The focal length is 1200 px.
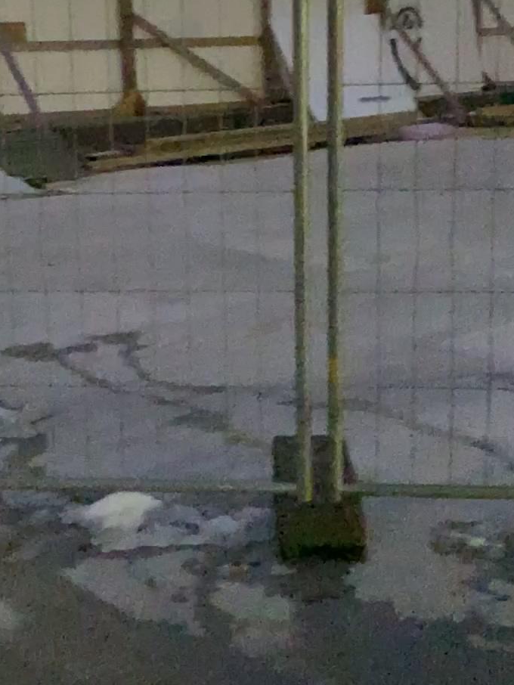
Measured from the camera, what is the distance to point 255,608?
3205mm

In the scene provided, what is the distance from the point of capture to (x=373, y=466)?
4187 mm

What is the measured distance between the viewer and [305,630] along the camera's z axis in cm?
309

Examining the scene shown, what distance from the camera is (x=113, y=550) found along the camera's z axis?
3.52m

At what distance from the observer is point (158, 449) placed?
4.23 m

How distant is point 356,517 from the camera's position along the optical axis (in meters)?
3.65

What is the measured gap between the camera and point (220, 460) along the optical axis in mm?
4148
